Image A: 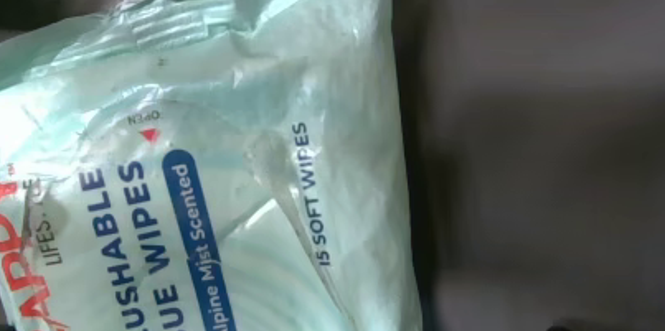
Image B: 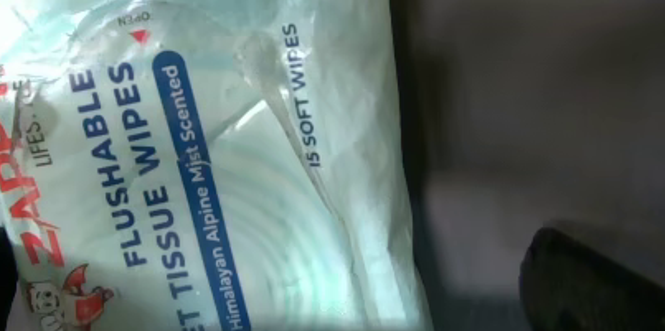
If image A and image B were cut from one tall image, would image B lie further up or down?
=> down
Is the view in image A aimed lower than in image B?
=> no
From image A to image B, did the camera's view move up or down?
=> down
